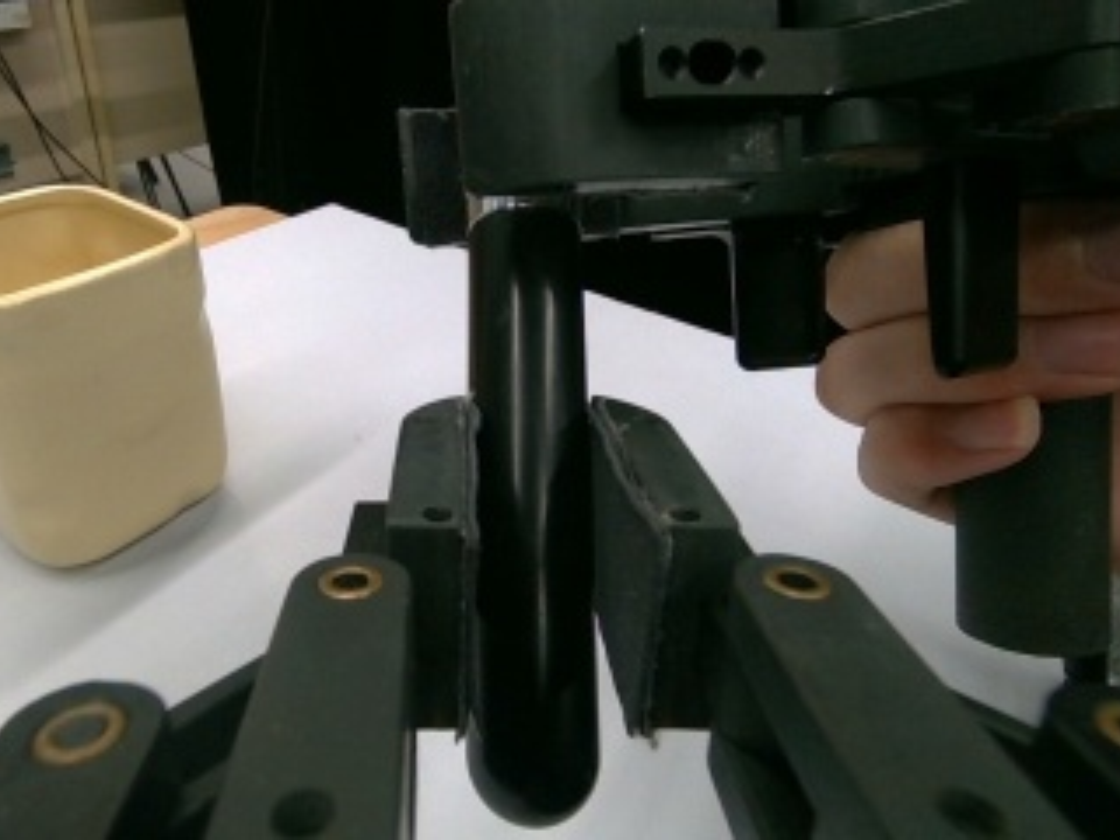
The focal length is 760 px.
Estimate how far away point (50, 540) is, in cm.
25.8
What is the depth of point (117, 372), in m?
0.242
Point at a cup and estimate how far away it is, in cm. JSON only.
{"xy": [40, 449], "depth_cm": 23.6}
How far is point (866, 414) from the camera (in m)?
0.160
